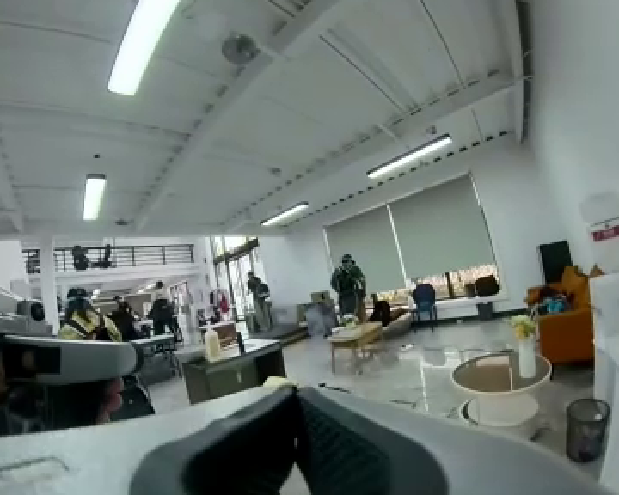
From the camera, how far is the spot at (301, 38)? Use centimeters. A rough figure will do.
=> 147 cm
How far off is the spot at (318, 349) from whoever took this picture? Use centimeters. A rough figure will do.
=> 488 cm
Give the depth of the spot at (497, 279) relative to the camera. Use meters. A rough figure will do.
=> 4.14 m
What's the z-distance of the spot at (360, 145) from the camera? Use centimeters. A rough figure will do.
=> 353 cm
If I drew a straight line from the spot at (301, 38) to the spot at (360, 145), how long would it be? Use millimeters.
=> 2190 mm
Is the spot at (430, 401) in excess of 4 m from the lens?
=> no
